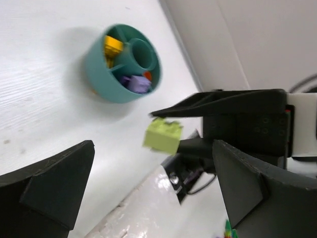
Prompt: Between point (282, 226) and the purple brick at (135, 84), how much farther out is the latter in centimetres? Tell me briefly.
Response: It's 31.5 centimetres deeper.

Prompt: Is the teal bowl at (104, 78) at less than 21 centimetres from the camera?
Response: no

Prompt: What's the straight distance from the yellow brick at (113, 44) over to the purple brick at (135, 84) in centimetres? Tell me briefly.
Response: It's about 8.3 centimetres.

